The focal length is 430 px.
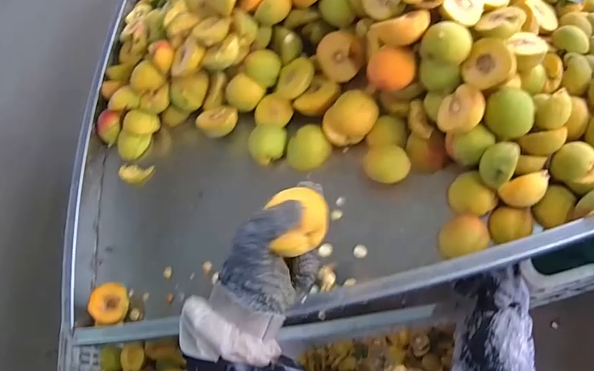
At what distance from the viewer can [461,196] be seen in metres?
0.48

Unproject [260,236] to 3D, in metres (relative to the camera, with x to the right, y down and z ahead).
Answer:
(-0.030, 0.041, 0.347)

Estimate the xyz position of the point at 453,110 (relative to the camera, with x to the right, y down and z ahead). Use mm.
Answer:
(177, -86, 460)

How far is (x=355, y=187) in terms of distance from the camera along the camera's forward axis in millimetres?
548

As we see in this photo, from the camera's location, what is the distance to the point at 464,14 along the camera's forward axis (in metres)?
0.45

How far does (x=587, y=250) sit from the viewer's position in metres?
0.53

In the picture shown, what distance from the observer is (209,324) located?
0.33 metres

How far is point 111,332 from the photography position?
52.6cm

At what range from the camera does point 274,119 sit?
614 millimetres

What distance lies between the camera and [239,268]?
0.35 meters

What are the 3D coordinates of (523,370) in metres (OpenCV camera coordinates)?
(0.243, 0.215, 0.397)

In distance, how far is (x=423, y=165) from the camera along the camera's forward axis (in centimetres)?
51.8
